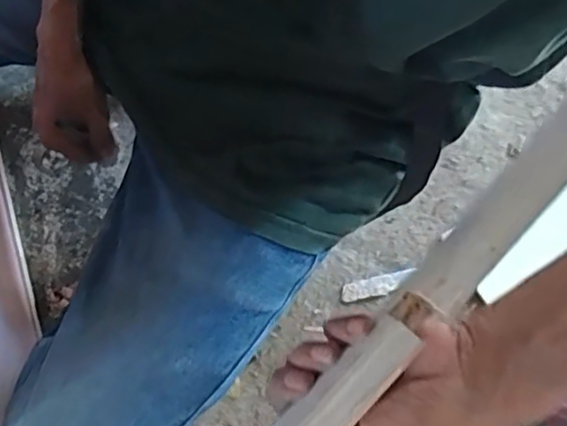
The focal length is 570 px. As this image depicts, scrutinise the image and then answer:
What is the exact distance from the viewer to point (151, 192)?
464mm

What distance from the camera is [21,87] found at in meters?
0.681

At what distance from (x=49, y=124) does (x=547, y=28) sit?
0.404m

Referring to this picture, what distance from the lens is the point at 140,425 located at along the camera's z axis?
0.435 m

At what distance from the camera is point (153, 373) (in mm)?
427

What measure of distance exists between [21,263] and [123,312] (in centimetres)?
26.9

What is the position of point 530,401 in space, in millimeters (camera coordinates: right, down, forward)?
(118, 92, 328)

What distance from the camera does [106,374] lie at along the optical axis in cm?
42.7

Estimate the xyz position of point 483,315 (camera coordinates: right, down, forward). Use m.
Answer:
(0.103, 0.053, 0.345)

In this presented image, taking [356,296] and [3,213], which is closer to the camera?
[3,213]

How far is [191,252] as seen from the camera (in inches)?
17.46

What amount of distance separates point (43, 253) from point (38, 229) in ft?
0.095

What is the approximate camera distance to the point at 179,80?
1.470 ft

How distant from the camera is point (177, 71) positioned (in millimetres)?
447

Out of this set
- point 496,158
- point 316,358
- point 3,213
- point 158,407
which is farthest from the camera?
point 496,158

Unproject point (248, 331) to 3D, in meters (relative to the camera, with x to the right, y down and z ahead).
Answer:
(-0.031, 0.090, 0.451)

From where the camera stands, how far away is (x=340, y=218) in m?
0.470

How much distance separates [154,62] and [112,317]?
21.1 centimetres

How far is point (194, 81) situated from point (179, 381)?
0.755ft

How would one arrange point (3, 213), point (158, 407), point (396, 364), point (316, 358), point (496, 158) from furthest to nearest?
point (496, 158) → point (3, 213) → point (158, 407) → point (316, 358) → point (396, 364)

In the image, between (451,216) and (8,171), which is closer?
(8,171)

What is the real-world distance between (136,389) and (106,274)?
93 millimetres

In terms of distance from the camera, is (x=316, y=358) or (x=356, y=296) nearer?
(x=316, y=358)
